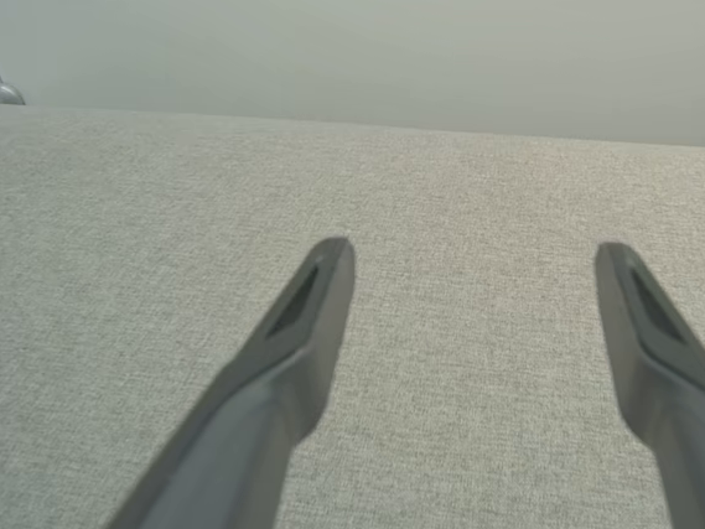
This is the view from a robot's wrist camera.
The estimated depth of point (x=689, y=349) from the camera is 76 mm.
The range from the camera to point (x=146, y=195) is 404 mm.
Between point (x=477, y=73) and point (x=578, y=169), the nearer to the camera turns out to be point (x=578, y=169).
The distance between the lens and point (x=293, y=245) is 347 mm.
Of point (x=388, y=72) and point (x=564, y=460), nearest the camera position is point (x=564, y=460).
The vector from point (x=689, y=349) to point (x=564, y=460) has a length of 174 mm.
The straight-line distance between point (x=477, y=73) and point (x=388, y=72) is 103 mm.
